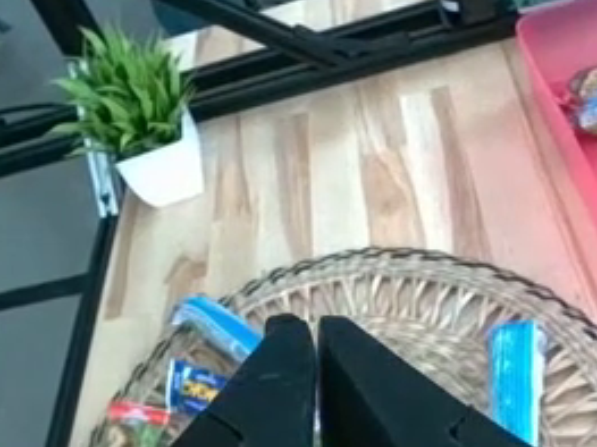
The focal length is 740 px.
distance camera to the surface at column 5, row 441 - 157.7 centimeters.
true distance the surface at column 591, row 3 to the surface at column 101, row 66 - 39.3 centimeters.
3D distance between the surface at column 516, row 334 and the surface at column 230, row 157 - 34.1 centimeters.
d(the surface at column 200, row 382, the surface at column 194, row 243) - 16.5 centimeters.
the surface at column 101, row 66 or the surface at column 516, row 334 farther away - The surface at column 101, row 66.
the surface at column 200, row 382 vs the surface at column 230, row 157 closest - The surface at column 200, row 382.
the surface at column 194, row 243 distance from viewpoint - 62.8 centimeters.
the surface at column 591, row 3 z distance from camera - 59.7 centimeters.
